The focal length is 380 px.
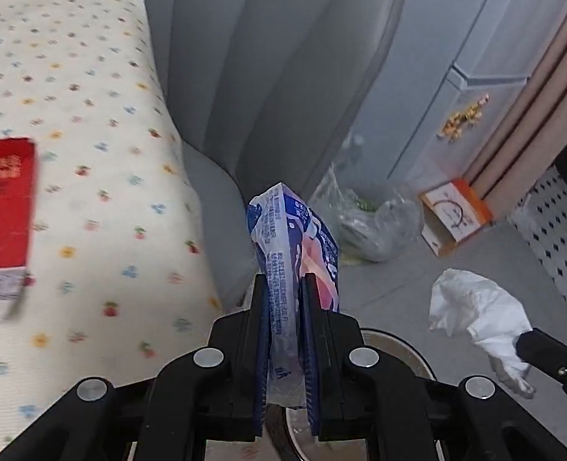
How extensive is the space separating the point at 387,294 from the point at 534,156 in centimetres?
69.2

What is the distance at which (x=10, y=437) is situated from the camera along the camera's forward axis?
0.11 meters

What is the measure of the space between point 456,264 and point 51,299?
128.8cm

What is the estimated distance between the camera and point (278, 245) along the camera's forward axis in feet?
0.40

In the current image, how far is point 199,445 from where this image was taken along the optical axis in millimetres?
63

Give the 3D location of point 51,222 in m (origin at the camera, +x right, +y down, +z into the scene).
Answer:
(-0.122, -0.001, 0.172)

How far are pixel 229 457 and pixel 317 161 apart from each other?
355 mm

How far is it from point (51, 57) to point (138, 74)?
83mm

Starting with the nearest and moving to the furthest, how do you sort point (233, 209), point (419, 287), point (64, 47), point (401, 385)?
point (401, 385)
point (64, 47)
point (233, 209)
point (419, 287)

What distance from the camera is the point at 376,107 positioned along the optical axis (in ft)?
3.48

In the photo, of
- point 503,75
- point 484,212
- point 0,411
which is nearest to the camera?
point 0,411

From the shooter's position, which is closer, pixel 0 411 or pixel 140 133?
pixel 0 411

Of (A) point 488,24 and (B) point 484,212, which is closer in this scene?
(A) point 488,24

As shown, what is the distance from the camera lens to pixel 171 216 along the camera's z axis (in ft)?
0.65

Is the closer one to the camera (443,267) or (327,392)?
(327,392)

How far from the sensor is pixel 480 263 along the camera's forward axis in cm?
124.8

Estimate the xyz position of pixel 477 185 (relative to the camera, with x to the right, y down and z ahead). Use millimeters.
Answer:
(737, -155, 1299)

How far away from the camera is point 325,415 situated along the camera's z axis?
0.227 feet

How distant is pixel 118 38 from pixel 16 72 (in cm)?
10.0

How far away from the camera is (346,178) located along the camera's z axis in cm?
106.0

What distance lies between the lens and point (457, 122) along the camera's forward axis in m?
0.93

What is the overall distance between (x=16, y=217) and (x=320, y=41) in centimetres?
37.2

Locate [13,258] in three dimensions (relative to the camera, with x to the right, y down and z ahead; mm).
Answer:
(-134, 18, 154)
